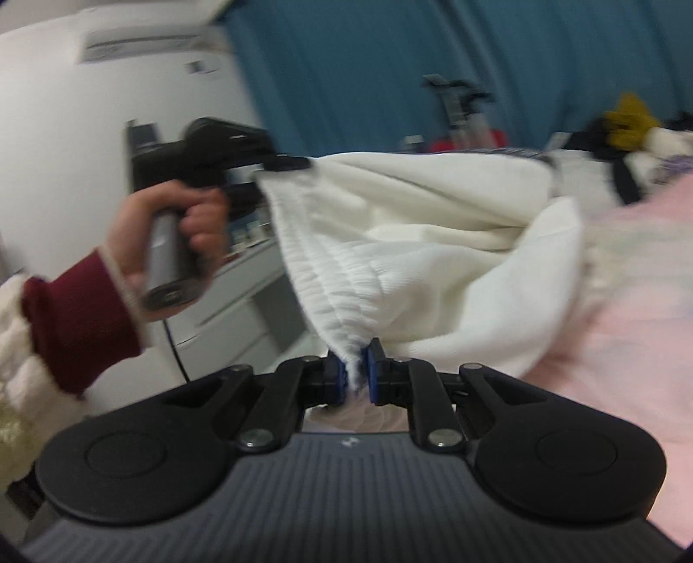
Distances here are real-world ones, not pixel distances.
range the spot at pixel (119, 396) to the spot at pixel (291, 95) = 192.5 centimeters
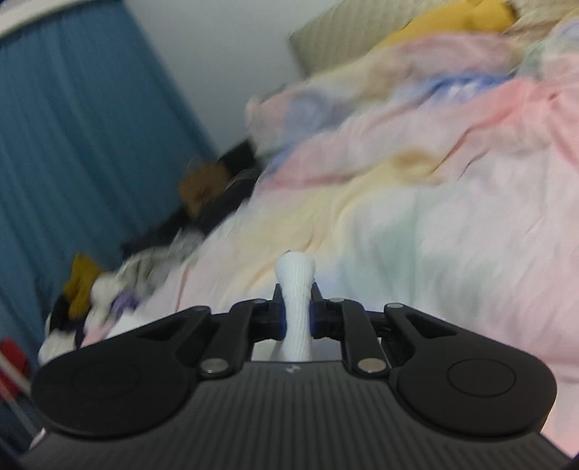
range the spot at pixel (476, 231) to the spot at pixel (128, 292) = 101.7 centimeters
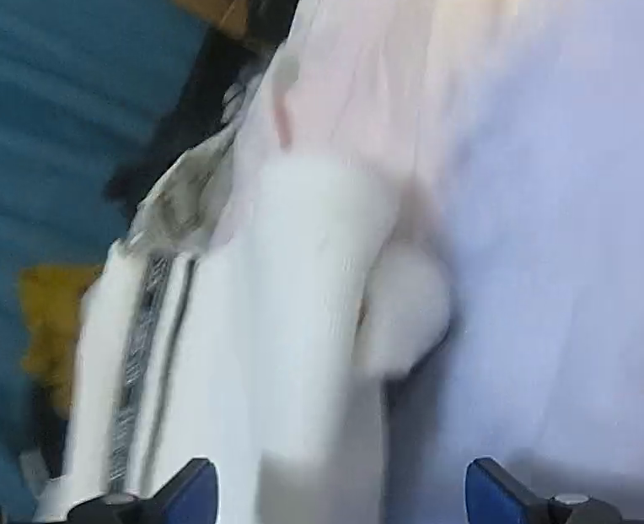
range the spot at pixel (18, 115) to the spot at pixel (475, 83) = 135.4 centimeters
